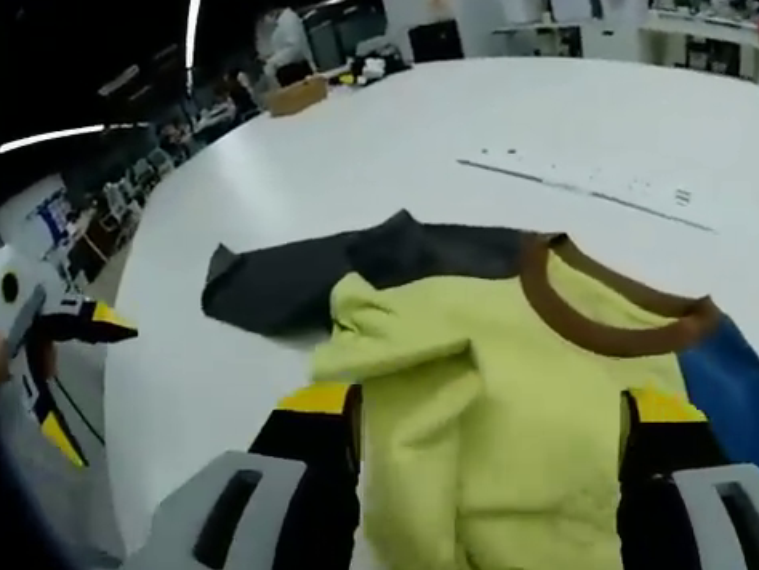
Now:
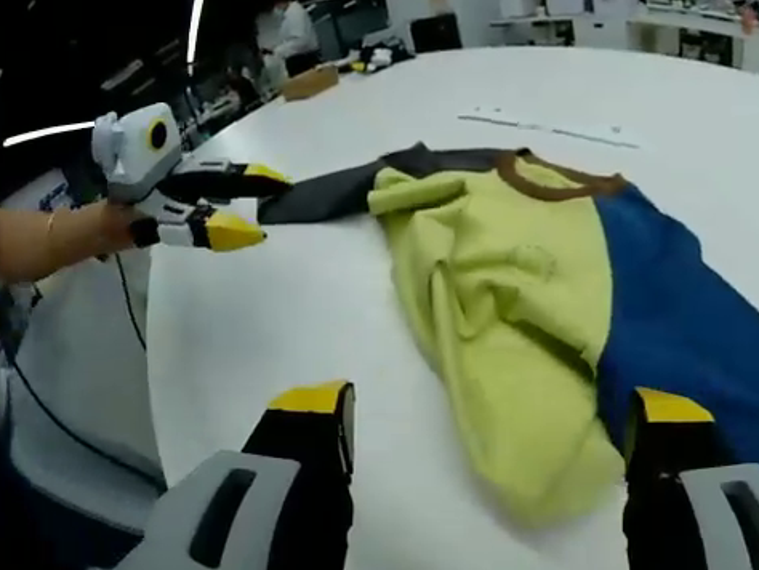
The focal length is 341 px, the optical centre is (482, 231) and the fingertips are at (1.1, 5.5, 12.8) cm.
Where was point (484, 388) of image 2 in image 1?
out of view
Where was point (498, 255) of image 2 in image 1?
[535, 506]
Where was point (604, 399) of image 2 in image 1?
out of view
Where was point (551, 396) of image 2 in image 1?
out of view
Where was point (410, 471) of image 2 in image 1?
out of view
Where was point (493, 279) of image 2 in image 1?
[529, 569]
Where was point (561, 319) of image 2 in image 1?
out of view
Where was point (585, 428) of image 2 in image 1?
out of view
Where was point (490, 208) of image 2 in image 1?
[514, 376]
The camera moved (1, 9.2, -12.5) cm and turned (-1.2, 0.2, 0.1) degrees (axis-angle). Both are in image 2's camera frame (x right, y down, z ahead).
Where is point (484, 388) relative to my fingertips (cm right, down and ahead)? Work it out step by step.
Match in image 1: out of view, so can't triangulate
Depth by eye ≈ 16.4 cm
Right of the camera ≈ 0.1 cm
Down from the camera ≈ 8.2 cm
Offset = (right, down, depth) - fingertips = (0.1, 8.2, 16.4) - (1.1, 5.5, 12.8) = (-1.0, 2.7, 3.6) cm
Would the fingertips close on that exact spot? no
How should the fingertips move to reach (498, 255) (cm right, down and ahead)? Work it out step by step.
Match in image 1: (535, 506)
Lens distortion: too large to triangulate
Depth by eye ≈ 23.2 cm
Right of the camera = (x - centre x) * depth / focal length = (498 - 482) * 23.2 / 341 = 1.1 cm
Down from the camera = (y - centre y) * depth / focal length = (255 - 231) * 23.2 / 341 = 1.6 cm
Offset = (right, down, depth) - fingertips = (1.1, 1.6, 23.2) - (1.1, 5.5, 12.8) = (0.0, -3.9, 10.4) cm
Would the fingertips close on that exact spot? no
